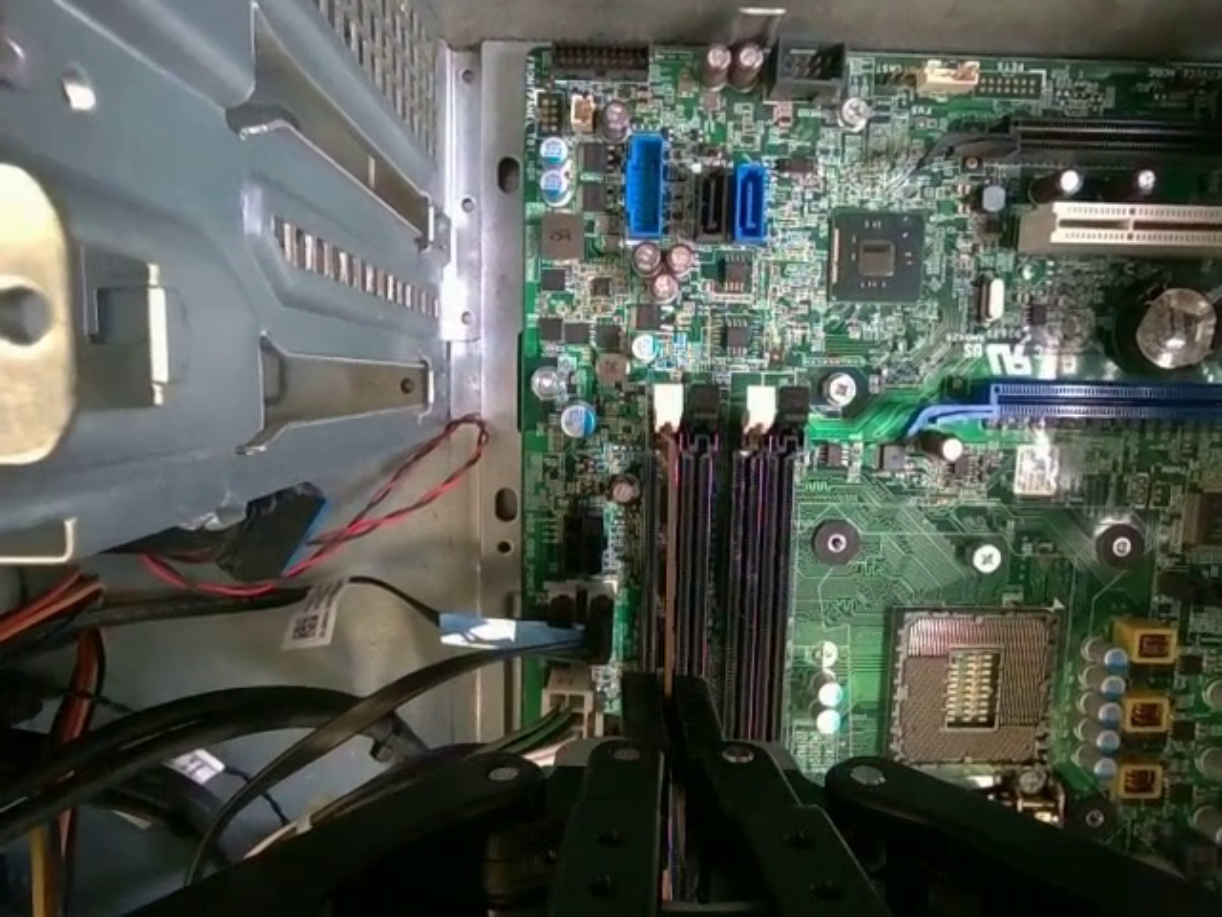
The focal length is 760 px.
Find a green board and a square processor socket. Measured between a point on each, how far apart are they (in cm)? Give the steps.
Green board: at (1033, 491), depth ≈ 19.2 cm
Square processor socket: at (974, 667), depth ≈ 19.6 cm
Difference in the image plane ≈ 4.8 cm
Depth difference = 19.6 - 19.2 = 0.4 cm
Distance = √(difference in the image plane² + depth difference²) = √(4.8² + 0.4²) = 4.8 cm
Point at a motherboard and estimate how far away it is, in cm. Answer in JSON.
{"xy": [871, 392], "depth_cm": 18.8}
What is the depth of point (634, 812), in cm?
9.5
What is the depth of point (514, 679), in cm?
20.2
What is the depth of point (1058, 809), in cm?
19.8
